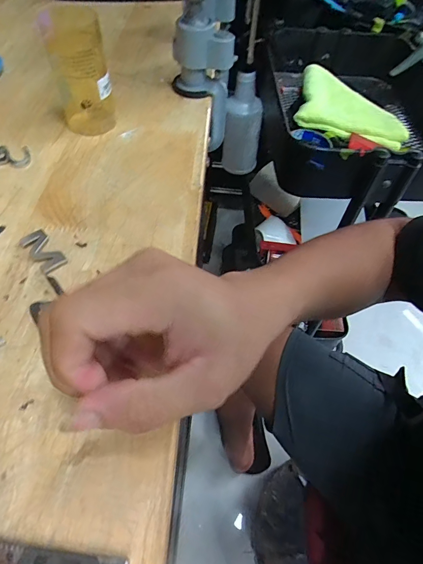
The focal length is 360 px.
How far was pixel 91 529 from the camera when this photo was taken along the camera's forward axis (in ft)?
0.598

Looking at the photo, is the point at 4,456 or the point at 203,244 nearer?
the point at 4,456

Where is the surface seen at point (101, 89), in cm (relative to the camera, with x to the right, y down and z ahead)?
(-10.4, -18.2, 34.0)

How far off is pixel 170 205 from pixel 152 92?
0.624ft

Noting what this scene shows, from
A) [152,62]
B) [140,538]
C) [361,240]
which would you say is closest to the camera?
[140,538]

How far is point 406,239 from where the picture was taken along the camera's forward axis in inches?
13.57

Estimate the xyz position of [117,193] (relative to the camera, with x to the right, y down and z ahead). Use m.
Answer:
(-0.085, -0.080, 0.324)

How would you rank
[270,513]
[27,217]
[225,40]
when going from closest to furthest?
[27,217] < [225,40] < [270,513]

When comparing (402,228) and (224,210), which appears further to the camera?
(224,210)

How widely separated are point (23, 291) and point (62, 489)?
0.136 metres

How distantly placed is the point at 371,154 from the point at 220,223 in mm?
993

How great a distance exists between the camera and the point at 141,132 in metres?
0.379

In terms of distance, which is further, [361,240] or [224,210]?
[224,210]

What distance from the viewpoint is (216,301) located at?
16.8cm

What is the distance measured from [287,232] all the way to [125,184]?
574mm

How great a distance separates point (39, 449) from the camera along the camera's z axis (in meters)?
0.201

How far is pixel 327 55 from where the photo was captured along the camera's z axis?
711mm

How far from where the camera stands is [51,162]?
343mm

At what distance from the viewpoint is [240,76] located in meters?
0.710

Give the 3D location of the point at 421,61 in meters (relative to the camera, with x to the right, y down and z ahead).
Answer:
(0.378, -0.397, 0.646)

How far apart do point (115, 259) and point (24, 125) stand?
0.219m

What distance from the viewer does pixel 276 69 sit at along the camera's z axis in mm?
767
